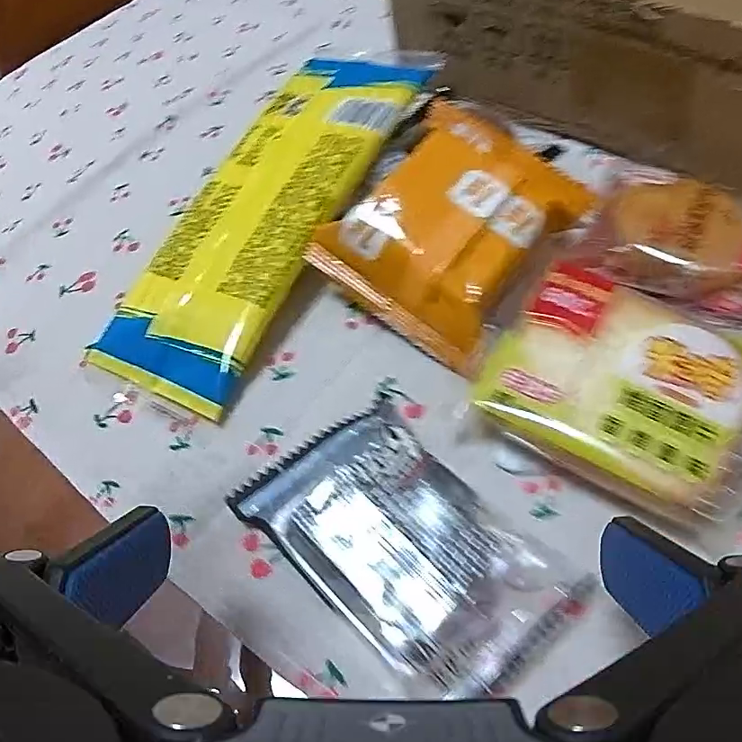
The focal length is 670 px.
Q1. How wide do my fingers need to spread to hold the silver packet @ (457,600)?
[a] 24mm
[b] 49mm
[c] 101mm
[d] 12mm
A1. b

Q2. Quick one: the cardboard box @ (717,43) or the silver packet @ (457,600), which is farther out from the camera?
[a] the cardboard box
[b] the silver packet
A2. a

